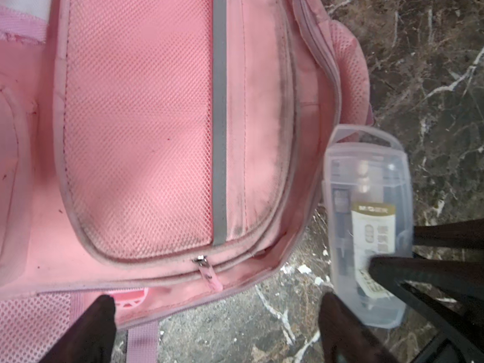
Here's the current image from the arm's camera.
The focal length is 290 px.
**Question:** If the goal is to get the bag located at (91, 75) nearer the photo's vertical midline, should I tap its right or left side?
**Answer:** Left

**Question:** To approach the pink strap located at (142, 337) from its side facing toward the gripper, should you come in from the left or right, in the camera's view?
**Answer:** Right

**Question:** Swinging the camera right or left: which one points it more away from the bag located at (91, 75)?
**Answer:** Right

